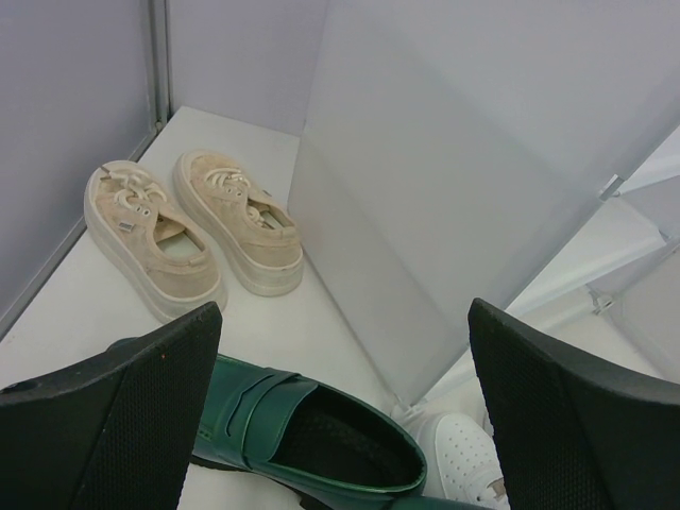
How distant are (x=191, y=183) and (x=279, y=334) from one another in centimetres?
22.5

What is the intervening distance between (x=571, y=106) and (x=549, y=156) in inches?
1.10

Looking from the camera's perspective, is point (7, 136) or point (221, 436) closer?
point (221, 436)

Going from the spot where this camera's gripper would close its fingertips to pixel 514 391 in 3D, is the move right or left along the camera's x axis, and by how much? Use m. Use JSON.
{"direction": "right", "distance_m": 0.045}

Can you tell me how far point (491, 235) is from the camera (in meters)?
0.281

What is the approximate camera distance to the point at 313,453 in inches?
14.34

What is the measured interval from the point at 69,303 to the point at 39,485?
0.440 m

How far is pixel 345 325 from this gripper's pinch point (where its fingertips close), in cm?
35.7

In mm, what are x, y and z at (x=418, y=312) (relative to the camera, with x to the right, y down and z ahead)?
(64, 50, 371)

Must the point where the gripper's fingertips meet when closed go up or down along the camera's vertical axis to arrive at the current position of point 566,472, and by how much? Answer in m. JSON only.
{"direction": "down", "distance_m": 0.024}

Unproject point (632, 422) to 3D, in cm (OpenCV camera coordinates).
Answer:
(4.4, 2.5, 6.3)

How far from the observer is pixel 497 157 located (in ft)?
0.862

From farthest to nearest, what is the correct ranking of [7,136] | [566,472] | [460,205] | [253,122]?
[253,122] > [7,136] > [460,205] > [566,472]

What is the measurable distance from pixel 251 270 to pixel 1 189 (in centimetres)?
25.5

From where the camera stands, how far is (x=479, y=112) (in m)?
0.267

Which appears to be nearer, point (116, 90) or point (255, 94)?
point (116, 90)

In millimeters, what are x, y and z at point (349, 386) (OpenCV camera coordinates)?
(3, 140, 450)

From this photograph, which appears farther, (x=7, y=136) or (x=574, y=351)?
(x=7, y=136)

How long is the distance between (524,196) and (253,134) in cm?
56.1

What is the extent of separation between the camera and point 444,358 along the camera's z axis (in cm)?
35.4

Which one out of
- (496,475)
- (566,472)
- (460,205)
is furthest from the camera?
(496,475)

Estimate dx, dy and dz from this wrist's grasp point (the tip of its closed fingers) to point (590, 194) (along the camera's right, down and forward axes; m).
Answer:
(0.132, -0.052, 0.072)

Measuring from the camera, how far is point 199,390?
0.127 m

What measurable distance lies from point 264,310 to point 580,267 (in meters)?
0.352

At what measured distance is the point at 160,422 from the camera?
0.334ft

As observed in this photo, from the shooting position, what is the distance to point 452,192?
0.301 meters

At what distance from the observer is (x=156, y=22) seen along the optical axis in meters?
0.613
